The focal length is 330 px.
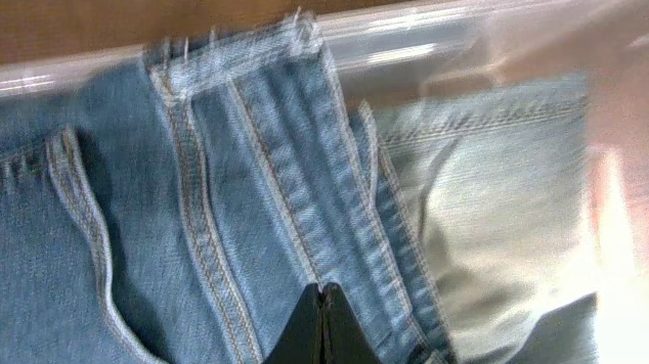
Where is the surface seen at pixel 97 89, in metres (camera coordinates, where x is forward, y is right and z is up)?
(0.125, -0.086, 0.035)

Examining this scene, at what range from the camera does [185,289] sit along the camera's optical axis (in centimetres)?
14.5

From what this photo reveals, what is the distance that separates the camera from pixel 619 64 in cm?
31.5

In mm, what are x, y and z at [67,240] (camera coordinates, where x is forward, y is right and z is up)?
(136, -106, -24)

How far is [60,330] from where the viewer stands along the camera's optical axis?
5.64 inches

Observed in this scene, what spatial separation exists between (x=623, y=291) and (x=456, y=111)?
1.078 ft

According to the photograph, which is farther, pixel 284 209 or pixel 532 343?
pixel 532 343

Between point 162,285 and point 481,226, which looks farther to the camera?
point 481,226

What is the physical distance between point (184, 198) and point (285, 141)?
48 millimetres

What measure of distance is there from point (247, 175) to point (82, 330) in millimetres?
102

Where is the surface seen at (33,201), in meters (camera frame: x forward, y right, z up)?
(0.132, -0.116, -0.008)

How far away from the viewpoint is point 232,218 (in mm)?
137

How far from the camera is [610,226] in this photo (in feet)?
1.09

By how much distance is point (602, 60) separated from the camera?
0.31 meters

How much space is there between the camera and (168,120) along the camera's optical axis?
4.94 inches

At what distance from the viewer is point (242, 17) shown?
0.870ft

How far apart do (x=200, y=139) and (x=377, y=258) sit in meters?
0.09

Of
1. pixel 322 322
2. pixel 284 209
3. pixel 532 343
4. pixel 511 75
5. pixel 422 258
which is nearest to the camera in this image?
pixel 322 322

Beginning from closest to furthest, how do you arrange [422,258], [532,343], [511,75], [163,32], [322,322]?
[322,322] < [422,258] < [532,343] < [163,32] < [511,75]

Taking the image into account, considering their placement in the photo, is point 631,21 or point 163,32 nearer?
point 163,32

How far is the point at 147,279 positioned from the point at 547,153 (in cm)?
21.0

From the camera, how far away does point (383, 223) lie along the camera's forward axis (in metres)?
0.15

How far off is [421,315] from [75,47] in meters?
0.31
